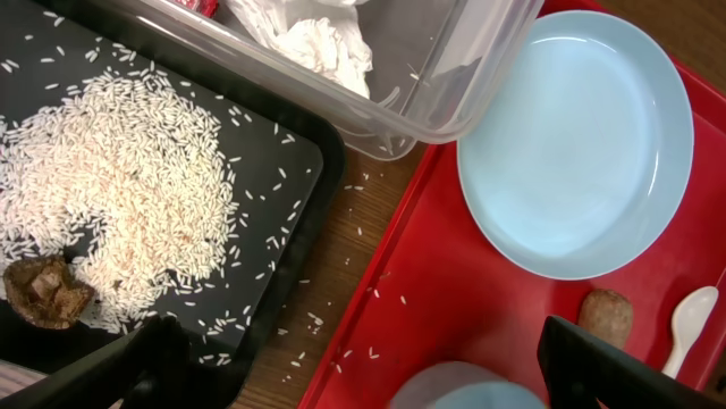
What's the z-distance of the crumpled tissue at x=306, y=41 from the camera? ~21.7 cm.
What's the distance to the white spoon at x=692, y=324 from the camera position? ~29.8 cm.
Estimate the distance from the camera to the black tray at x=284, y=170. ~24.1 cm.
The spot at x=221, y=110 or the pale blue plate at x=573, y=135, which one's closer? The spot at x=221, y=110.
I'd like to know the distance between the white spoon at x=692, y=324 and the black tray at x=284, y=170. ~34.7 cm.
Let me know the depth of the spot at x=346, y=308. ~25.8 cm.
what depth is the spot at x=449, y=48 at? ~23.1 cm.
